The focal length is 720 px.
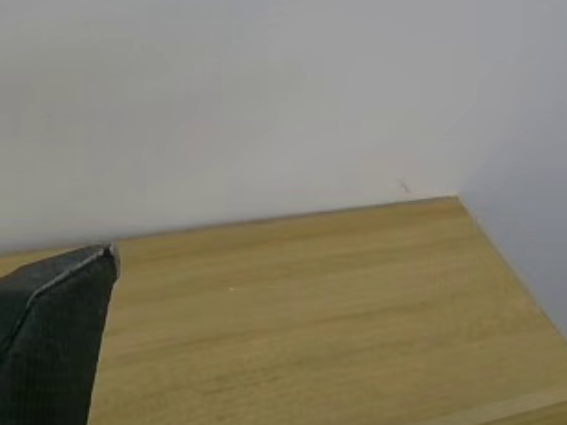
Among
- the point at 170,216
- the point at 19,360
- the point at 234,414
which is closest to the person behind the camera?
the point at 19,360

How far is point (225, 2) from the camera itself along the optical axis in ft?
0.785

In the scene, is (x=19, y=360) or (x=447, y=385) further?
(x=447, y=385)

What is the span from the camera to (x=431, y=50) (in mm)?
283

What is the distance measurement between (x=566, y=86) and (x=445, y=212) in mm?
84

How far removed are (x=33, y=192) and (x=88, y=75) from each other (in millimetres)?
52

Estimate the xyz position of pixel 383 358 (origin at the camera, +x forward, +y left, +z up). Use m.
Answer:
(0.247, -0.035, -0.051)

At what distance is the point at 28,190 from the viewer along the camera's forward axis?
0.261 metres

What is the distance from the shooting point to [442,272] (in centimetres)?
28.5

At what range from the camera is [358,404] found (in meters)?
0.232

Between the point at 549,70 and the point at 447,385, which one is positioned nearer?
the point at 447,385

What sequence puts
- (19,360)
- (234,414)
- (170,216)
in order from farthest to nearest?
(170,216)
(234,414)
(19,360)

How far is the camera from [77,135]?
254mm

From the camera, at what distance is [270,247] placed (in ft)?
0.931

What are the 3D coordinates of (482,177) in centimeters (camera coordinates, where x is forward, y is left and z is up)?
(34.6, -9.7, 1.7)

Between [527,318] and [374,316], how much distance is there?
59 millimetres

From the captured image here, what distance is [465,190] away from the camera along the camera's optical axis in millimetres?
348

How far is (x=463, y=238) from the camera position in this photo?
0.302 metres

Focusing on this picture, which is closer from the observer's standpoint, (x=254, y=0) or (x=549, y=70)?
(x=254, y=0)

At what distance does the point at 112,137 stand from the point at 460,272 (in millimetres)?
145

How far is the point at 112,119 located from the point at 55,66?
1.13 inches

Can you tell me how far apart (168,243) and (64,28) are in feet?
0.298

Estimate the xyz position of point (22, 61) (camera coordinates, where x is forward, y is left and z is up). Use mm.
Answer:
(229, 84, 48)
